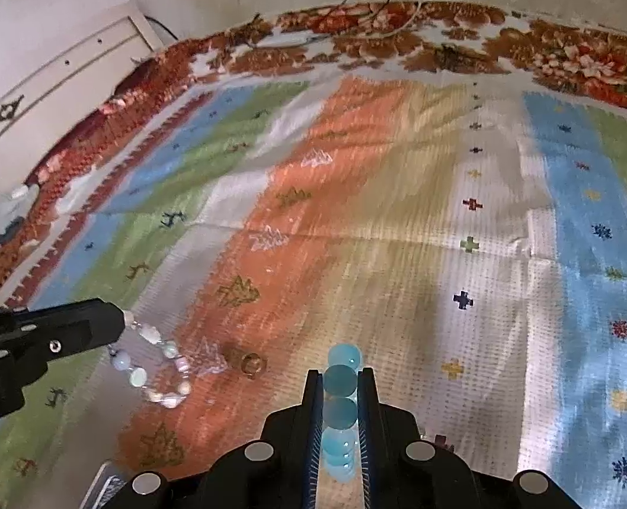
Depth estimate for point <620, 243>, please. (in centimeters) ~26.2 centimetres.
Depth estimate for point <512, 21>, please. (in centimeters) ~63.3 centimetres.
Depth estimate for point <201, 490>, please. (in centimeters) ~6.2 centimetres.
